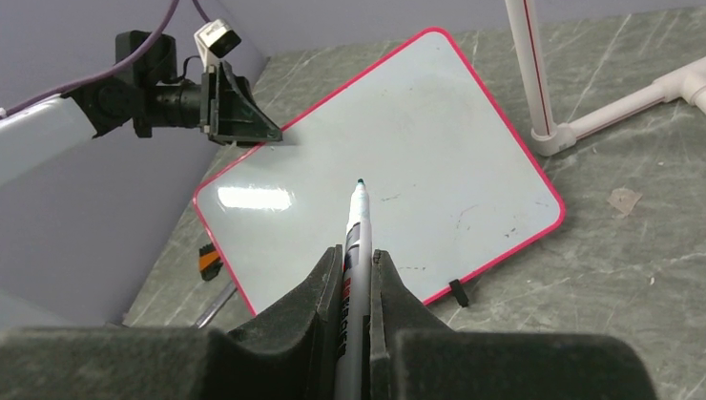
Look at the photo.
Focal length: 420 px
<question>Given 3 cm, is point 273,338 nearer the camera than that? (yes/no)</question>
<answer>no</answer>
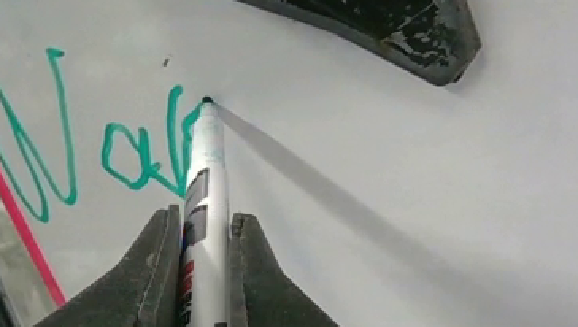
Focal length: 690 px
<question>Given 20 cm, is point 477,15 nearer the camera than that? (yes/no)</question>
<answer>yes</answer>
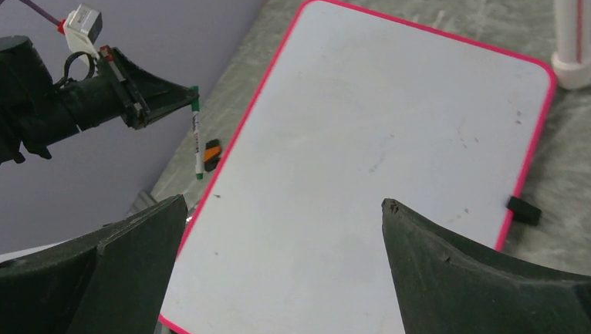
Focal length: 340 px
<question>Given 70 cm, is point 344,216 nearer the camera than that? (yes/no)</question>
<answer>yes</answer>
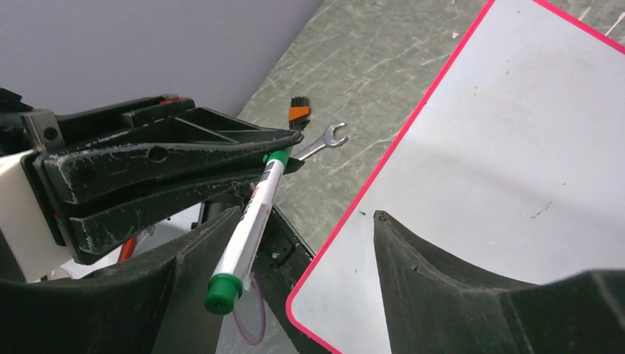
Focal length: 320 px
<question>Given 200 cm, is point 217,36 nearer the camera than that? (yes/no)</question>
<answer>yes</answer>
